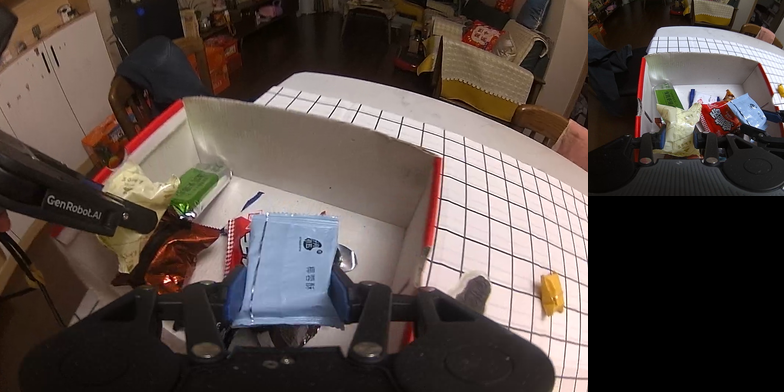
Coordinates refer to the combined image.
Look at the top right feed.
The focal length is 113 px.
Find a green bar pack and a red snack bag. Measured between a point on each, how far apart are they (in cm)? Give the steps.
Green bar pack: at (668, 95), depth ≈ 24.3 cm
Red snack bag: at (719, 119), depth ≈ 22.7 cm
Offset across the image ≈ 12.0 cm
Depth offset = 24.3 - 22.7 = 1.6 cm
Straight-line distance = sqrt(offset across the image^2 + depth offset^2) = sqrt(12.0^2 + 1.6^2) = 12.1 cm
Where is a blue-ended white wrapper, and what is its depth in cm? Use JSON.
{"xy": [695, 96], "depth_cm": 26.8}
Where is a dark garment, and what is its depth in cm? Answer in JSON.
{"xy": [594, 60], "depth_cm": 46.0}
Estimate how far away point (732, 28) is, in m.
1.681
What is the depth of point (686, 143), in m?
0.129
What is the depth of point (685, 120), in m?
0.135
